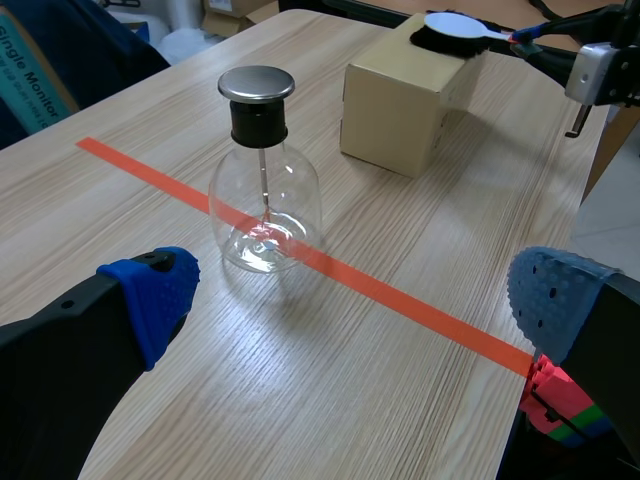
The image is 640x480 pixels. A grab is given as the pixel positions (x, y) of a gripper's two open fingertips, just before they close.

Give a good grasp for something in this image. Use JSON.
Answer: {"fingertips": [[220, 139], [298, 107]]}

